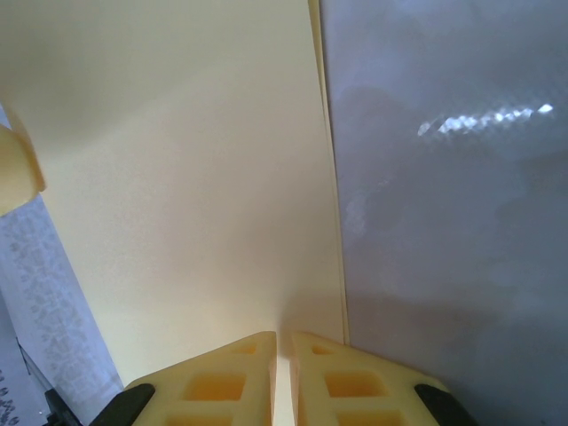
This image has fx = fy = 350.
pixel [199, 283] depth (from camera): 11.1 centimetres.
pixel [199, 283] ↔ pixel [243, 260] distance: 2.7 centimetres.
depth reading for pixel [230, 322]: 10.5 centimetres.
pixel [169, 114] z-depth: 9.4 centimetres.
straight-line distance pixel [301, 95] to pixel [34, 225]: 28.2 centimetres.
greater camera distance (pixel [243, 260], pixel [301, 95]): Pixel [243, 260].
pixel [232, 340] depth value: 10.8 centimetres.
